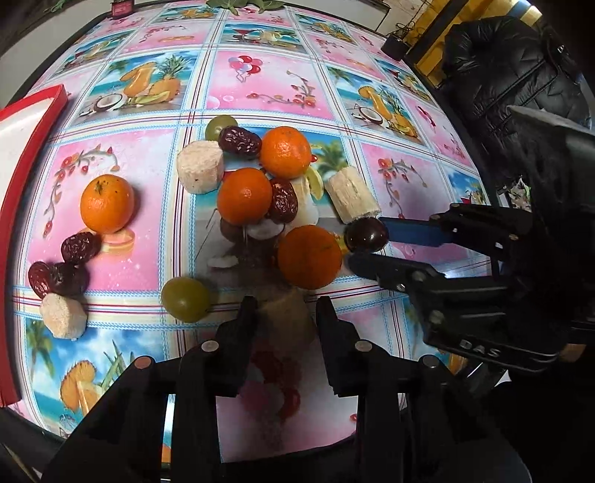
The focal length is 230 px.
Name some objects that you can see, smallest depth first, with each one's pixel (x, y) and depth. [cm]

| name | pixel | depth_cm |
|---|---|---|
| green grape | [186, 299] | 10.2 |
| dried red date | [237, 140] | 12.5 |
| dried red date | [283, 208] | 13.8 |
| green grape | [213, 129] | 14.0 |

